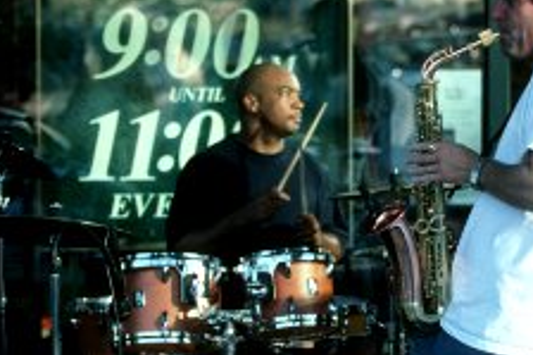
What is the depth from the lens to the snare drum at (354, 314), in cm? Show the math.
Opposite edges: (335, 316), (375, 316)
True size across the view ≈ 14.8 cm
Size in the image = 375 − 335 = 40 px
Focal length ≈ 2000 px
Depth = focal length × true size / size in the image = 2000 × 14.8 / 40 = 740.0 cm
